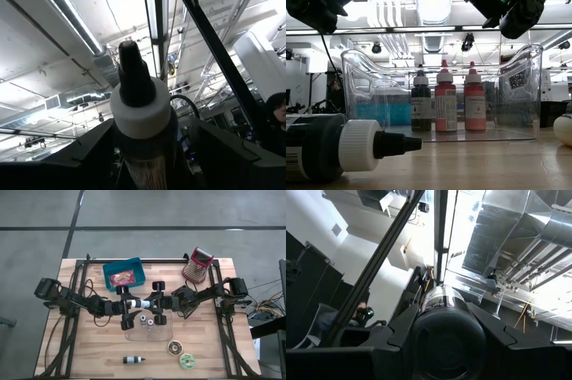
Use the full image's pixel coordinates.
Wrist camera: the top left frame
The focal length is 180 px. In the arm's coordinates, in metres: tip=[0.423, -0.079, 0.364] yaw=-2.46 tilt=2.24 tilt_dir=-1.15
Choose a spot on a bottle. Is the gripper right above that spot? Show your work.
Bottle: at (141, 105)
Going straight down, the gripper lands at: (170, 165)
Gap right in the image ≈ -0.007 m
Gap up in the image ≈ -0.038 m, ignoring height (the point only appears above the landing spot because of the viewpoint)
Image right, in the arm's axes = (cos(yaw), sin(yaw)) = (cos(-2.46), sin(-2.46)) = (-0.777, -0.630)
Image up, in the arm's axes = (-sin(yaw), cos(yaw)) = (0.630, -0.777)
Move = gap right * image right + gap up * image up = -0.007 * (-0.777, -0.630) + (-0.038) * (0.630, -0.777) = (-0.019, 0.034) m
Goal = tip + move = (0.423, -0.079) + (-0.019, 0.034) = (0.404, -0.045) m
Length of the move = sqrt((-0.019)^2 + 0.034^2) = 0.039 m
Lined up (within 0.02 m)? 0.039 >= 0.02, so no
